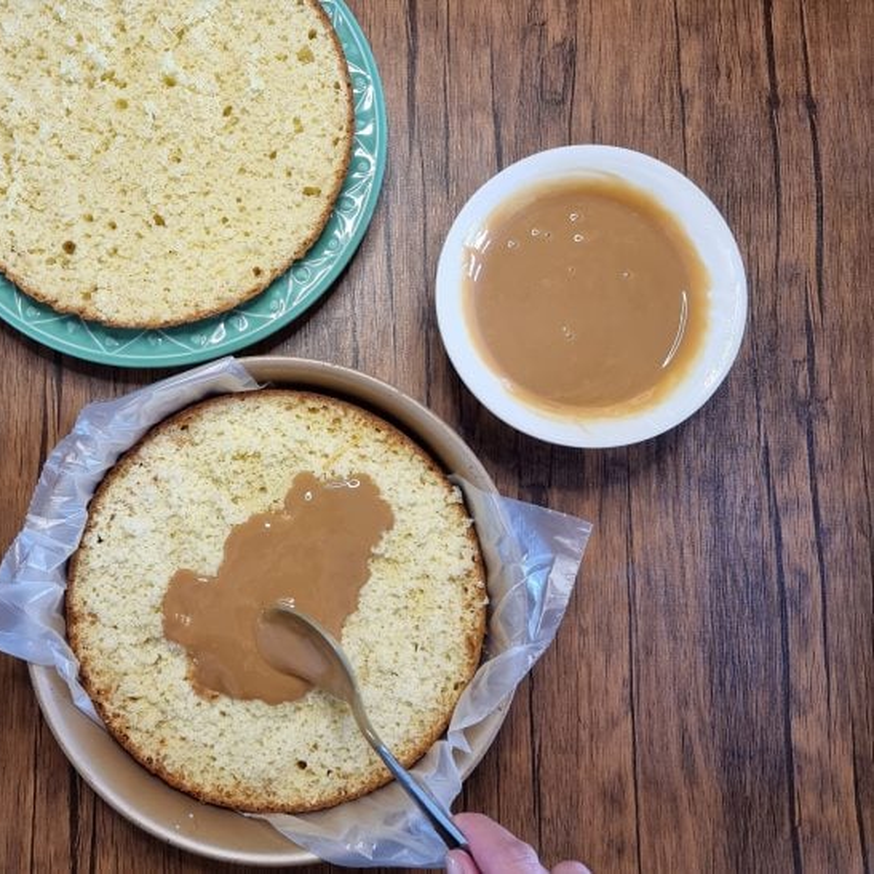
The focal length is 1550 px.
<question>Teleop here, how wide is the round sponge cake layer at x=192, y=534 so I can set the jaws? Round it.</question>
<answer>8 inches</answer>
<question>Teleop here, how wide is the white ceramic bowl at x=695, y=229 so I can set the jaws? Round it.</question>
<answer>6 inches</answer>
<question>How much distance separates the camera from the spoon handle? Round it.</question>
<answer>28 inches</answer>
